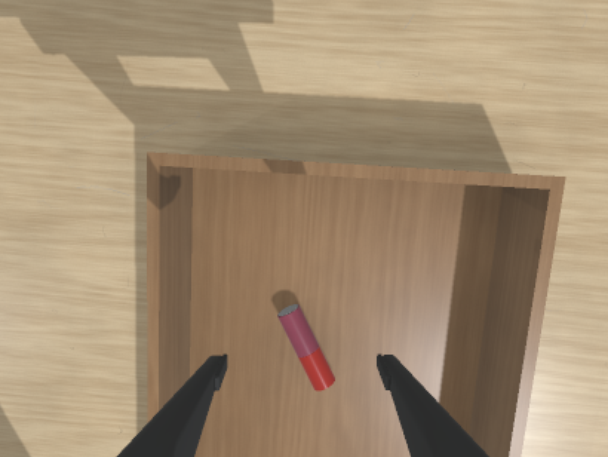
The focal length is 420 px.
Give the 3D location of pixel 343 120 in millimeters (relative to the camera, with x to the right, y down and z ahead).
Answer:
(22, -60, 233)

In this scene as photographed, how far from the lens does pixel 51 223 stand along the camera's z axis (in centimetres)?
25.1

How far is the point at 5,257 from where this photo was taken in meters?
0.256

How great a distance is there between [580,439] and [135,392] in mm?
278

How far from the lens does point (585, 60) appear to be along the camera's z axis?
22.2 centimetres

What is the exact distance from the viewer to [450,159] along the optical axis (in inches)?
9.21

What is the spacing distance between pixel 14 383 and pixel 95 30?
225mm

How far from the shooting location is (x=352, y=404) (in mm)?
256

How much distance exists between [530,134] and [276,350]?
0.623ft

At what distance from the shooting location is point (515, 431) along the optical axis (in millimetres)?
201

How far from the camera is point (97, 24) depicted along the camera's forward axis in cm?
23.2

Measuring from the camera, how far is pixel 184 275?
0.775 ft

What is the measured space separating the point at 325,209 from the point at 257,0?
0.390 ft

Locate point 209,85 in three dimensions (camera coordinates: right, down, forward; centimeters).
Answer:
(-5.3, -8.0, 23.4)

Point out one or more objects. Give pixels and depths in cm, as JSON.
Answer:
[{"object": "bin", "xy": [358, 301], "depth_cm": 24.6}, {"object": "battery", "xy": [306, 347], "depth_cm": 23.7}]
